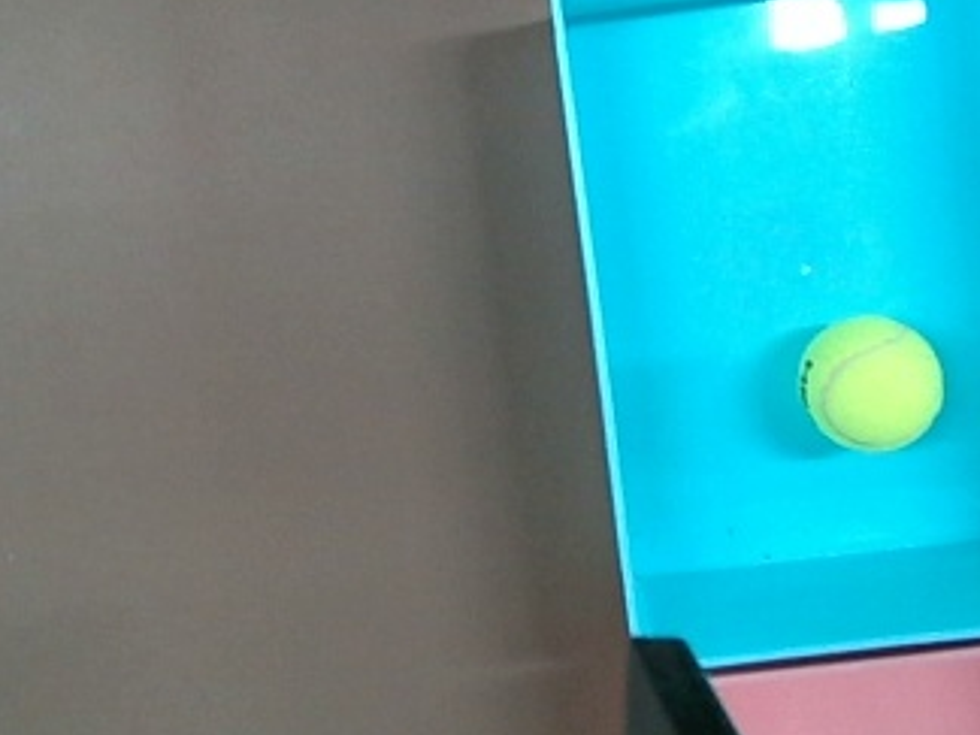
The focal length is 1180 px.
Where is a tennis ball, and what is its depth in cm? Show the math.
Position in the image: (869, 370)
Edge pixels: (821, 334), (921, 434)
Span in the image = sqrt((921 - 821)^2 + (434 - 334)^2) = 141 px
Physical span: about 6.4 cm
Distance = focal length * physical span / span in the image = 1180 * 6.4 / 141 = 53.6 cm
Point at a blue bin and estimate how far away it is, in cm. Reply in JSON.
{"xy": [869, 113], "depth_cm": 60.6}
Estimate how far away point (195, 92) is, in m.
0.63
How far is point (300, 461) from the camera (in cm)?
63.2
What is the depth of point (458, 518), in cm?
62.6
